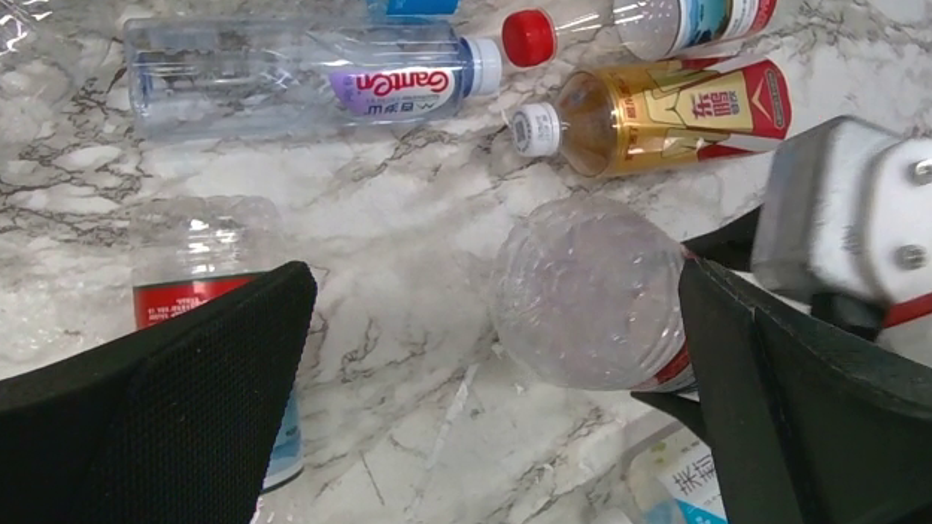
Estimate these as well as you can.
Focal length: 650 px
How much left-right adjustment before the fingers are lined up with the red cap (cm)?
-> 1.0 centimetres to the right
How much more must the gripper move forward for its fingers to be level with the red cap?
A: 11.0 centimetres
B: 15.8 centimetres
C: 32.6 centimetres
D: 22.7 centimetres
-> D
